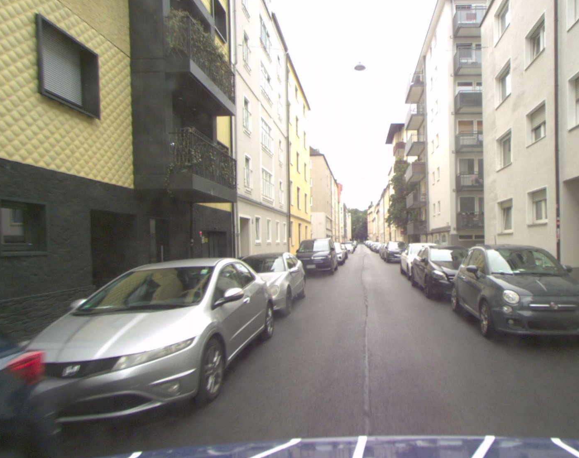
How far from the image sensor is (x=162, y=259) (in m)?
11.7

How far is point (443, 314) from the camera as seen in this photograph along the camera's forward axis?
8.01 meters

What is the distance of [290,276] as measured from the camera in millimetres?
9586

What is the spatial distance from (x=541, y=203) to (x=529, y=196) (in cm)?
72

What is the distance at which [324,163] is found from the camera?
57.0 m

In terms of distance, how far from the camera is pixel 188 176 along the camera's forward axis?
33.3 feet

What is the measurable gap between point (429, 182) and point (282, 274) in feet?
88.9

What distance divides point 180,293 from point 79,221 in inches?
130

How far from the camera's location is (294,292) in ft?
31.4

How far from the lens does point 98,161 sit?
9.22m

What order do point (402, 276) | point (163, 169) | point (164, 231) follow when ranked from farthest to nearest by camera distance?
point (402, 276), point (164, 231), point (163, 169)

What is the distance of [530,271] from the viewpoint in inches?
260

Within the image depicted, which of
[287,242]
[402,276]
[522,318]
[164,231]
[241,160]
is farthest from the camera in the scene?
[287,242]

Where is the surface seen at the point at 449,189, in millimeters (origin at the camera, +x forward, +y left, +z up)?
(25665, -11713, 2884)

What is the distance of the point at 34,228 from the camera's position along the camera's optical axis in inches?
299

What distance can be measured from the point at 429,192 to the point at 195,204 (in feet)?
86.2

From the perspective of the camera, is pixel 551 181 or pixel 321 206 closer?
pixel 551 181

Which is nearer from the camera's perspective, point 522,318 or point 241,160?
point 522,318

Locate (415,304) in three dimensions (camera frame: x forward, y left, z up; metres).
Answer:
(9.41, -3.38, -1.99)

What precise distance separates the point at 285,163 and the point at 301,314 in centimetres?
2044

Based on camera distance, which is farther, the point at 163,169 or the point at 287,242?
the point at 287,242

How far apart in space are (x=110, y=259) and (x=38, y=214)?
9.84 ft

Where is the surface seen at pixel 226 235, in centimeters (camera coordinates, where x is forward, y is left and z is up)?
(1646, 239, -29)
